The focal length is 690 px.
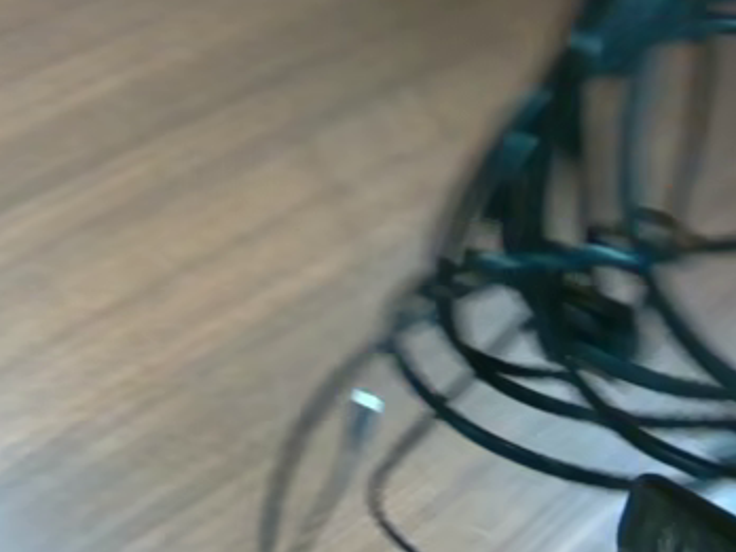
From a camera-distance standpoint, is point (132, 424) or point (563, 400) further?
point (563, 400)

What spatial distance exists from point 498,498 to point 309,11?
1.284ft

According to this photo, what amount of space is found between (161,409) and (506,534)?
0.752 feet

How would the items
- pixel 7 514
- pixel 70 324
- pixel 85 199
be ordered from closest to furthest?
pixel 7 514 < pixel 70 324 < pixel 85 199

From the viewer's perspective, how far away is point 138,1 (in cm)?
52.1

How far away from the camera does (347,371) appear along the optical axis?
45.5 centimetres

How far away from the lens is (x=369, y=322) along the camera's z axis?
46.9 cm

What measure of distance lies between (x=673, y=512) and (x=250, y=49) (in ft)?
1.642

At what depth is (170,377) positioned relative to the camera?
430 millimetres

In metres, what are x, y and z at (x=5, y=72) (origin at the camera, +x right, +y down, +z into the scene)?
(-0.268, -0.150, 0.479)

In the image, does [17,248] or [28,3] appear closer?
[17,248]

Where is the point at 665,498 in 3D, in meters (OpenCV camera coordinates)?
(0.037, 0.028, 0.091)

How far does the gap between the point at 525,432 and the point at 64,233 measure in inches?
13.22

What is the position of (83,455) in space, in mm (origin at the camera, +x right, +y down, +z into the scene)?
(-173, 109, 404)

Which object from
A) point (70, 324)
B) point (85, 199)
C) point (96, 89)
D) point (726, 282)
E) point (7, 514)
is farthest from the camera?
point (726, 282)

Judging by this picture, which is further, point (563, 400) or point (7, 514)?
point (563, 400)

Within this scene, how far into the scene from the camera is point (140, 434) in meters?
0.415

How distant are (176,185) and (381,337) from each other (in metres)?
0.179

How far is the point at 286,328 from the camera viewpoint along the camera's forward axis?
456 millimetres

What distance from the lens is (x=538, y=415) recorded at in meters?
0.471

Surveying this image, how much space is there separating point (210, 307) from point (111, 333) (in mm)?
66

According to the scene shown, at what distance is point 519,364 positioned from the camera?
1.573ft

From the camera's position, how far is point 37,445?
40.0 cm
